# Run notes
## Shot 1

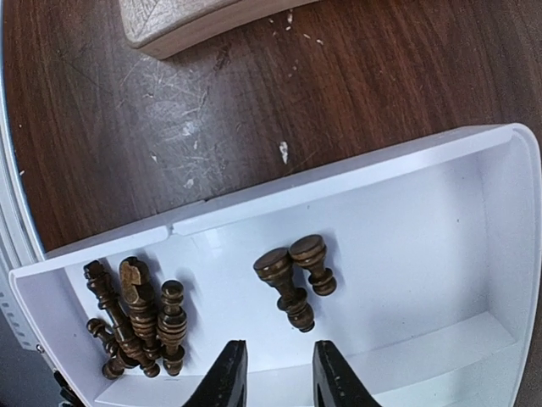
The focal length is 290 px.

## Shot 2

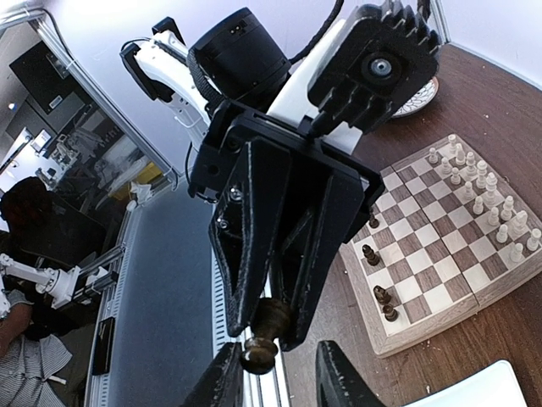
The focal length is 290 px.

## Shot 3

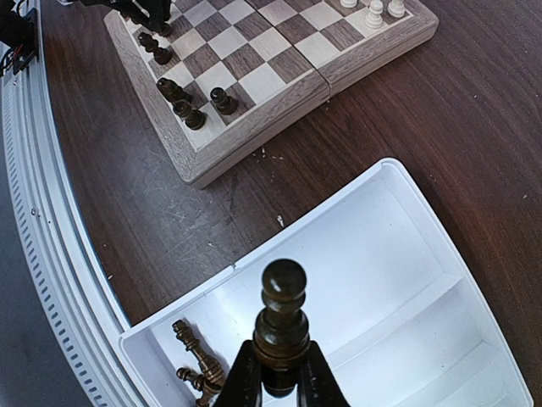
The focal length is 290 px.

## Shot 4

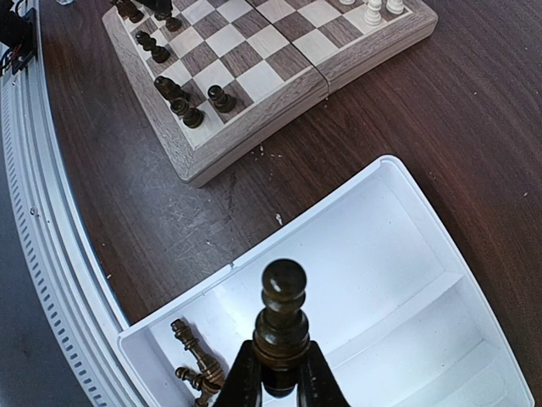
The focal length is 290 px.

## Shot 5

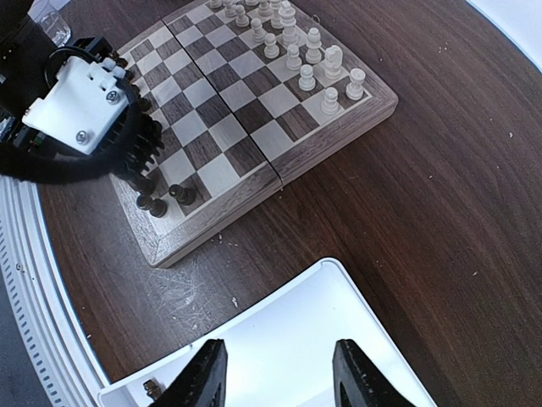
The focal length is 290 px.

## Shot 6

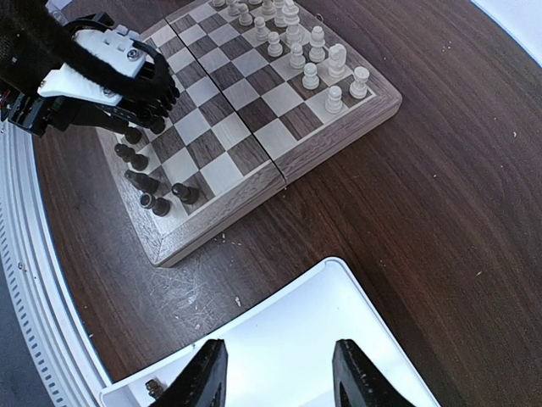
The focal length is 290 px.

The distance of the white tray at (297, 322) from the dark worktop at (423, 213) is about 15 cm.
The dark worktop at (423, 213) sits 25 cm from the camera.
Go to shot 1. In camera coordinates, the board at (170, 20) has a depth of 9 cm.
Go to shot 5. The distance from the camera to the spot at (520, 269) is 22 cm.
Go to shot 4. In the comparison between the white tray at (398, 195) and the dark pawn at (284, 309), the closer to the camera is the dark pawn.
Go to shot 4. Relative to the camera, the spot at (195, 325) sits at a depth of 23 cm.
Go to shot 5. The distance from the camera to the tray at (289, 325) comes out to 24 cm.
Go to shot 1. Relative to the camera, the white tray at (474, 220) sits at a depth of 12 cm.
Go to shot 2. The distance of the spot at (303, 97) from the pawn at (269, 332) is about 11 cm.
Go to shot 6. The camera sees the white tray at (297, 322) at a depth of 23 cm.
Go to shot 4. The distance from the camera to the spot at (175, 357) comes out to 23 cm.
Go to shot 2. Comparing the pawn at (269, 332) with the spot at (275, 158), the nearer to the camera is the pawn at (269, 332).
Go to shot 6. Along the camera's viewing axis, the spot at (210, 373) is 8 cm out.
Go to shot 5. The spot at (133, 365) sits 24 cm from the camera.
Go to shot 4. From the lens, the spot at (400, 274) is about 21 cm away.
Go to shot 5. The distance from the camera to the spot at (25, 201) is 31 cm.
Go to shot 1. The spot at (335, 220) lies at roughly 13 cm from the camera.
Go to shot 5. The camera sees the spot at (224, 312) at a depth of 25 cm.
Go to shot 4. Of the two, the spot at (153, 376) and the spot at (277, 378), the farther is the spot at (153, 376).
